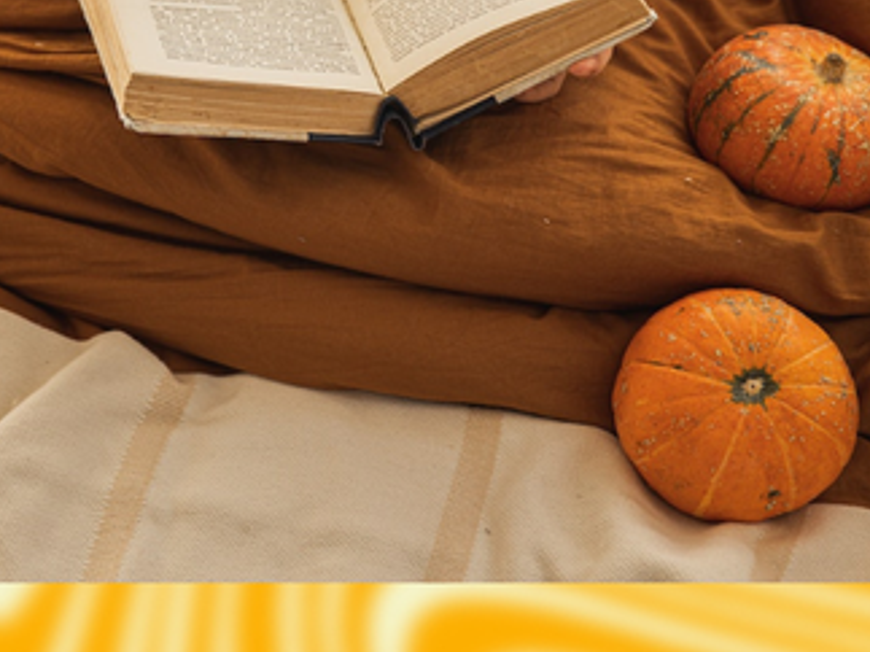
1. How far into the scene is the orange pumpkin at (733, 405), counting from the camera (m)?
It's 0.784 m away.
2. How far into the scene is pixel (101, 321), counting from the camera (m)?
It's 0.920 m away.
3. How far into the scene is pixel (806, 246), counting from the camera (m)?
It's 0.834 m away.
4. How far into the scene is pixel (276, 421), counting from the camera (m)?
It's 0.859 m away.
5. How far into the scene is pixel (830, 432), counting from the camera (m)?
It's 0.788 m away.
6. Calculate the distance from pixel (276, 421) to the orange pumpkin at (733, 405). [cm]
Best guess: 22.7 cm.
